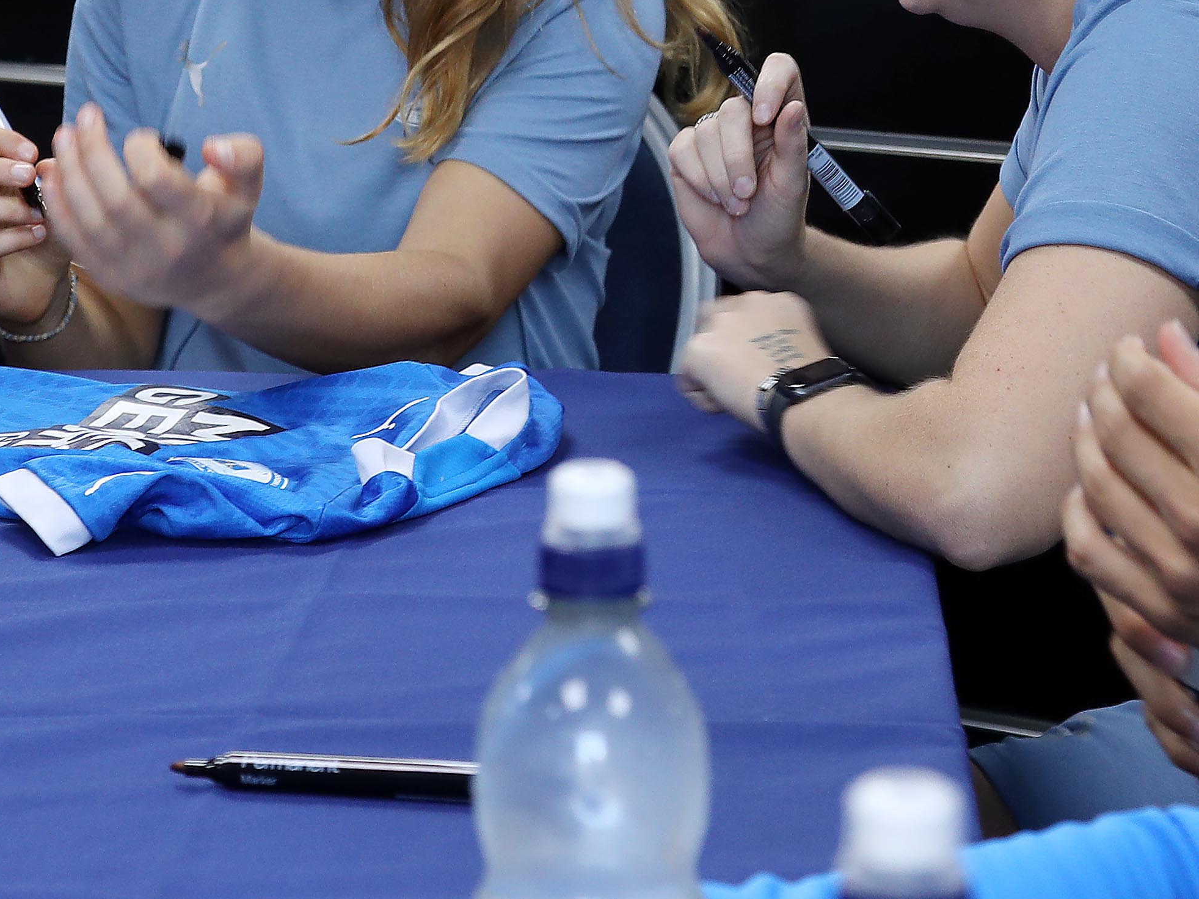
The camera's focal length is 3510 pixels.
Let me check the distance from the black permanent marker seen at (x=336, y=775) to point (x=132, y=102).
A. 0.46 m B. 1.02 m C. 0.21 m
B
how far away is the black permanent marker seen at (x=336, y=775) from the camera in this shot
A. 3.01 m B. 2.10 m C. 1.02 m D. 1.46 m
D
Find the distance between point (x=1039, y=619) and the camera.
A. 5.57 m B. 2.66 m C. 1.27 m
B
When you look at this picture and think about how far things are from the camera, which would you say is nearer, point (x=723, y=558) or point (x=658, y=16)?
A. point (x=658, y=16) B. point (x=723, y=558)
B
I want to know how far point (x=132, y=102) is from the camera.
A. 1.69 m B. 2.44 m C. 1.17 m D. 3.53 m
B
